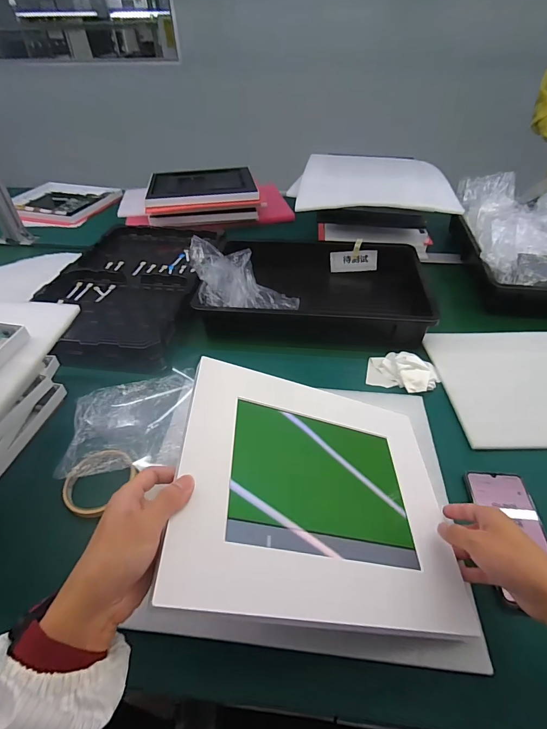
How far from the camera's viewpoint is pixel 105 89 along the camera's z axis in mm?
2126

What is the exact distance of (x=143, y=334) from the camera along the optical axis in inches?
25.06

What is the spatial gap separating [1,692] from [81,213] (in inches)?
46.58

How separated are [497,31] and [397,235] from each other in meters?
0.97

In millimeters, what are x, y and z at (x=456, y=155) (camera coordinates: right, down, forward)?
(752, -860, 1467)

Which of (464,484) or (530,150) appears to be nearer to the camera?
(464,484)

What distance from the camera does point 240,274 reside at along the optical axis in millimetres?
713

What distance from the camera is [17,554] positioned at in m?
0.52

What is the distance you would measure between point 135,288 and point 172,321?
18.5 centimetres

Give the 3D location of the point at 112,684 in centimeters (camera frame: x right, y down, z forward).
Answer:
(-10.7, 21.3, 25.8)

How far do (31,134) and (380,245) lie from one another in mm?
2118

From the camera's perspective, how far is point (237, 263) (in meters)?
0.71

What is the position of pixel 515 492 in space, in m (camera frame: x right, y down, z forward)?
(0.300, 0.157, 0.462)

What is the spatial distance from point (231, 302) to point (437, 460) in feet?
1.42

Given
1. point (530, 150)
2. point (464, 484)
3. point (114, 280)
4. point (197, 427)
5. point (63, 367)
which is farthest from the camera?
point (530, 150)

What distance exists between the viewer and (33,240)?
1.01 m

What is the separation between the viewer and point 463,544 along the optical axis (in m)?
0.35

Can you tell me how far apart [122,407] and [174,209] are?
626 mm

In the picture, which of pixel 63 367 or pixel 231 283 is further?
pixel 231 283

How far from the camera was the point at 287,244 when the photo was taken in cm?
83.5

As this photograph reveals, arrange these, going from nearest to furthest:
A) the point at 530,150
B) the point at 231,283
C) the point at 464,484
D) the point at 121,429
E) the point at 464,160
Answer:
the point at 464,484 < the point at 121,429 < the point at 231,283 < the point at 530,150 < the point at 464,160

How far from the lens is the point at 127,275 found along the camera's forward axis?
2.663 feet

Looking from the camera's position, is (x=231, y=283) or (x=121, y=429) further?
(x=231, y=283)
